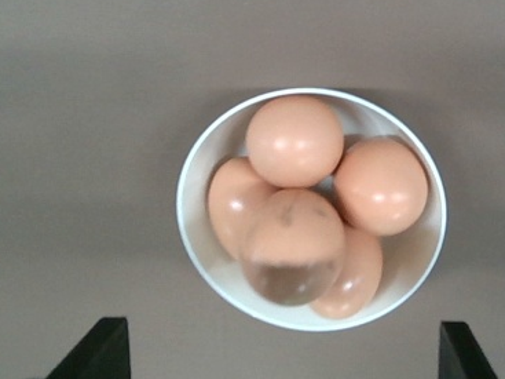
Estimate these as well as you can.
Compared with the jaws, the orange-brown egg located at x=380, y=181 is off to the right.
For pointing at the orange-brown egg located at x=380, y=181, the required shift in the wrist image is up.
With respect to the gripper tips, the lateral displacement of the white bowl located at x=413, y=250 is two inches right.
